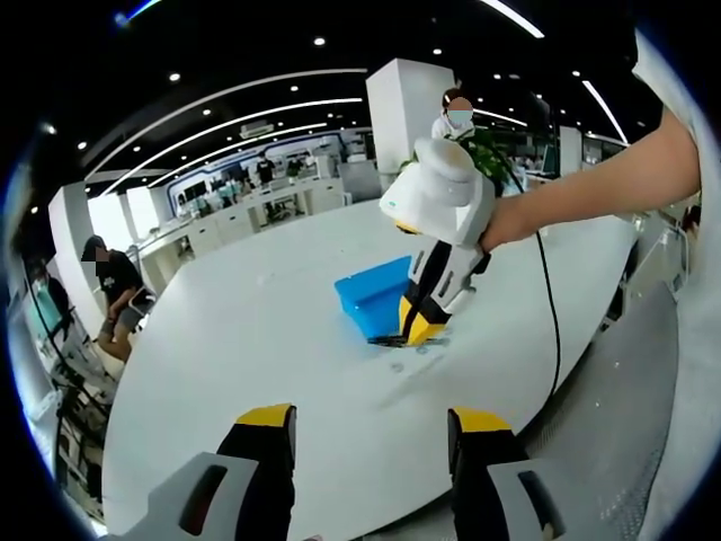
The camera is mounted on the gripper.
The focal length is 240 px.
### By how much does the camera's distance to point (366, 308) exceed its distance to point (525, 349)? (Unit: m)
0.128 m

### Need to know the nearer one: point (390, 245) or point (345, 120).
point (390, 245)

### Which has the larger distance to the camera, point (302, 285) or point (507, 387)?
point (302, 285)

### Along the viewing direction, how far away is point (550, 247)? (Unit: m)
0.553 m

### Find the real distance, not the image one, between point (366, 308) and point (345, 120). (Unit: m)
5.132 m

